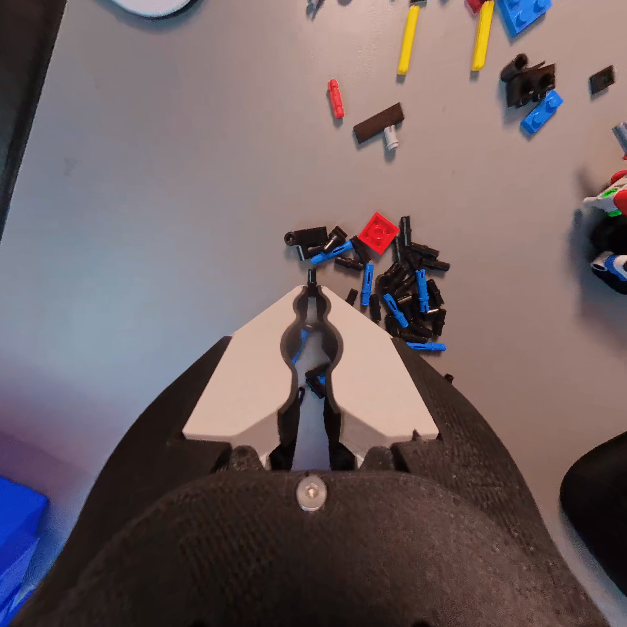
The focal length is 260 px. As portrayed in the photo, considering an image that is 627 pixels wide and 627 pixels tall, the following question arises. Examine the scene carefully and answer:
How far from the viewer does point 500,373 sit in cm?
16.9

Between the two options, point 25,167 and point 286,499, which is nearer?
point 286,499

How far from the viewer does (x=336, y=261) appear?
0.484 ft

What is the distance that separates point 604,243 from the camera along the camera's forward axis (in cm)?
13.5

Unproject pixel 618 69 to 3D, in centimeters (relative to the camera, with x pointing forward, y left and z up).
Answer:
(12.2, -14.1, 11.3)

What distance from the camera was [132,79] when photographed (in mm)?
129

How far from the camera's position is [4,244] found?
0.508 ft

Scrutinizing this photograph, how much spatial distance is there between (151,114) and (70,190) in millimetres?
63

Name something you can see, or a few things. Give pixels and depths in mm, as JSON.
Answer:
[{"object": "red square plate", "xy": [378, 232], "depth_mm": 144}, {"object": "small black pin", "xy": [311, 276], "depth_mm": 152}]

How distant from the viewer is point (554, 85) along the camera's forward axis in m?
0.118

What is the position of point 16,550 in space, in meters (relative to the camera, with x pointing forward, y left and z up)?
(0.180, 0.203, -0.162)

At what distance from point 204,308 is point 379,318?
0.107 meters

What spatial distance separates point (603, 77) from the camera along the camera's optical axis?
12.1 centimetres

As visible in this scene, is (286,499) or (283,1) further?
(283,1)

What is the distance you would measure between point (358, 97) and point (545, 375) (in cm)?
19.6

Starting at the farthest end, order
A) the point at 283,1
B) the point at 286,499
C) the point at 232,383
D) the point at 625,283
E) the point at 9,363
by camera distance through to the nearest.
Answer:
the point at 9,363 > the point at 625,283 > the point at 283,1 > the point at 232,383 > the point at 286,499

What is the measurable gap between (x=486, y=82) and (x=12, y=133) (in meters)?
0.240

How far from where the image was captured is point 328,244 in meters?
0.141
